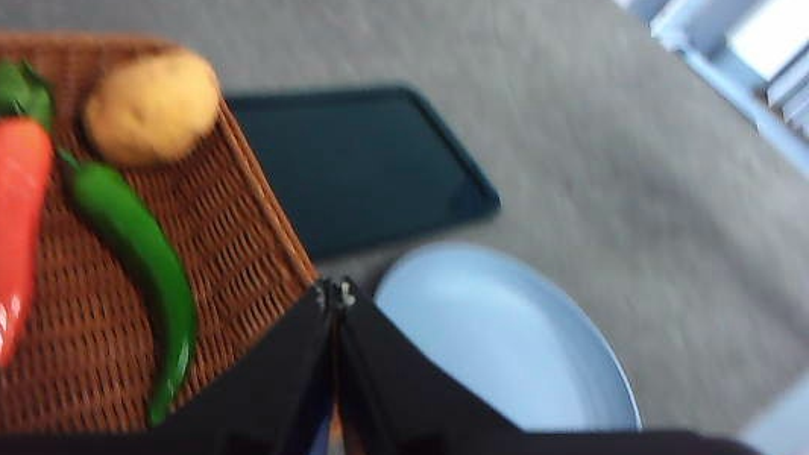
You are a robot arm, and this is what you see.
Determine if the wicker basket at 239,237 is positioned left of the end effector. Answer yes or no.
yes
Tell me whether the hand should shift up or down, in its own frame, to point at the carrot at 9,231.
down
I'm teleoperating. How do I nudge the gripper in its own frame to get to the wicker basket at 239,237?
6.0 cm left / 12.0 cm down / 27.3 cm forward
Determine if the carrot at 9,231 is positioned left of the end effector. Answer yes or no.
yes
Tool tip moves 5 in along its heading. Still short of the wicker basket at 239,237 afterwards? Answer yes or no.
yes
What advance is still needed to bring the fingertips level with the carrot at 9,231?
22.0 cm
